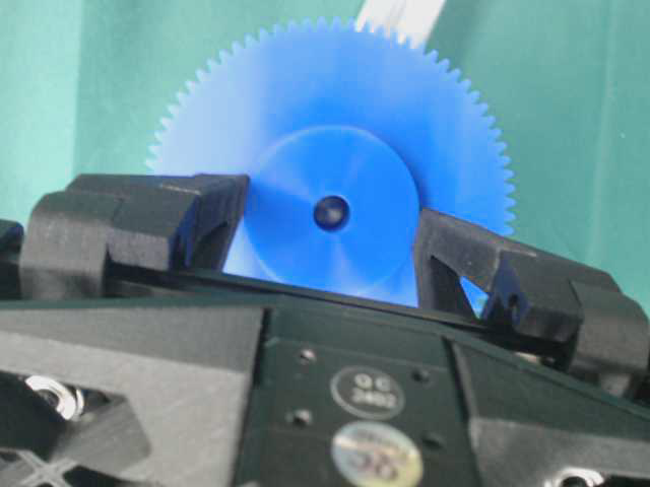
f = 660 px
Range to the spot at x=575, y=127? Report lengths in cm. The spot at x=575, y=127 sits about 29.0 cm away.
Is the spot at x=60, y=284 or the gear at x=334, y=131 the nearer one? The nearer one is the spot at x=60, y=284.
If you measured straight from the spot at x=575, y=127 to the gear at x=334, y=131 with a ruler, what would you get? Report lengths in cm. 16.2 cm
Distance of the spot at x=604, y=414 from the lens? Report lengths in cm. The camera is 9.3 cm from the spot at x=604, y=414.
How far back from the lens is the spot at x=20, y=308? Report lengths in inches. The spot at x=20, y=308 sits about 3.7 in away.
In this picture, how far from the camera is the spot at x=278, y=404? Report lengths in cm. Depth: 8.1 cm.
